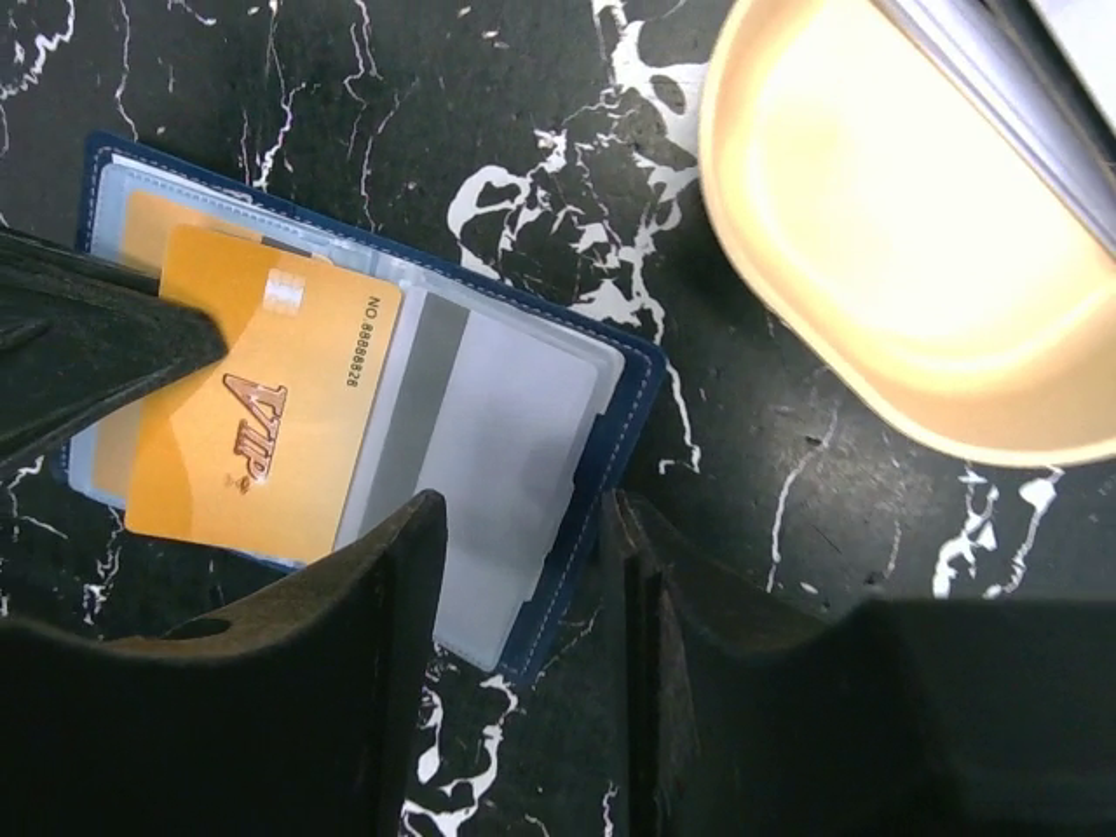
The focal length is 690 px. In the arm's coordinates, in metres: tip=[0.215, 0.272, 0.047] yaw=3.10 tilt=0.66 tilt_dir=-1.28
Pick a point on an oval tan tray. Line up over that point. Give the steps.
Oval tan tray: at (877, 213)
Going straight down, the gripper lands at: (552, 460)
Gap right in the image ≈ 0.071 m
Gap up in the image ≈ 0.061 m
Image right, in the arm's axes = (cos(yaw), sin(yaw)) = (cos(3.10), sin(3.10)) = (-0.999, 0.042)
Image up, in the arm's axes = (-sin(yaw), cos(yaw)) = (-0.042, -0.999)
Move = gap right × image right + gap up × image up = 0.071 × (-0.999, 0.042) + 0.061 × (-0.042, -0.999) = (-0.073, -0.058) m
Goal = tip + move = (0.215, 0.272) + (-0.073, -0.058) = (0.142, 0.214) m
Length of the move = √((-0.073)² + (-0.058)²) = 0.093 m
Lined up already (within 0.02 m)? 0.093 ≥ 0.02, so no
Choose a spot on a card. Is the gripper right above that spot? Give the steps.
Card: at (250, 445)
Going straight down, the gripper lands at: (552, 460)
Gap right in the image ≈ -0.079 m
Gap up in the image ≈ 0.002 m
Image right, in the arm's axes = (cos(yaw), sin(yaw)) = (cos(3.10), sin(3.10)) = (-0.999, 0.042)
Image up, in the arm's axes = (-sin(yaw), cos(yaw)) = (-0.042, -0.999)
Move = gap right × image right + gap up × image up = -0.079 × (-0.999, 0.042) + 0.002 × (-0.042, -0.999) = (0.079, -0.005) m
Goal = tip + move = (0.215, 0.272) + (0.079, -0.005) = (0.294, 0.267) m
Length of the move = √(0.079² + (-0.005)²) = 0.079 m
Lined up (within 0.02 m)? 0.079 ≥ 0.02, so no
